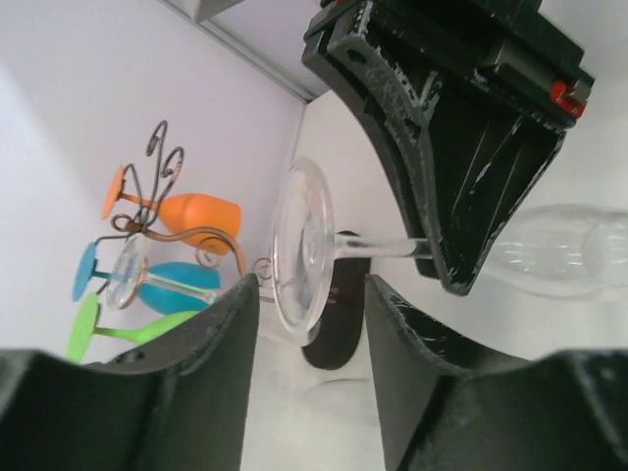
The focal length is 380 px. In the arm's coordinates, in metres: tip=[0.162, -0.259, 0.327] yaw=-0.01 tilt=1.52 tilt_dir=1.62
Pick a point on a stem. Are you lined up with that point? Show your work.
Stem: pixel (349, 245)
Where the gripper would land if lowered straight down: (594, 397)
Error right in the picture ~ 0.012 m (measured parallel to the ground, though from here the point appears left of the landing spot)
Error up in the picture ~ 0.017 m
Picture right, in the arm's axes = (cos(yaw), sin(yaw)) = (cos(-0.01), sin(-0.01)) = (1.000, -0.010)
Picture up, in the arm's axes = (-sin(yaw), cos(yaw)) = (0.010, 1.000)
Move = error right * picture right + error up * picture up = 0.012 * (1.000, -0.010) + 0.017 * (0.010, 1.000) = (0.012, 0.017) m
Target = tip + move = (0.162, -0.259) + (0.012, 0.017) = (0.174, -0.242) m
Distance to move = sqrt(0.012**2 + 0.017**2) = 0.021 m
Lined up (within 0.02 m)? 0.021 >= 0.02, so no
